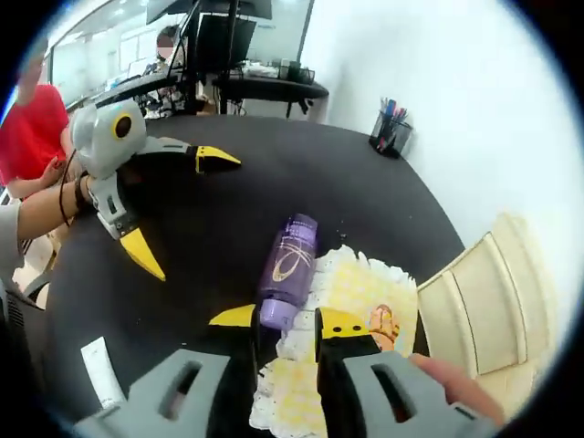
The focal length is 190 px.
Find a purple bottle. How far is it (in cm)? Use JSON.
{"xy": [285, 285], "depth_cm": 14.2}
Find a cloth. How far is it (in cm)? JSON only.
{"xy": [351, 283], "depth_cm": 15.9}
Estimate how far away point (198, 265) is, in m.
0.168
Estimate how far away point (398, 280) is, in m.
0.171
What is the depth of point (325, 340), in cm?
6.9
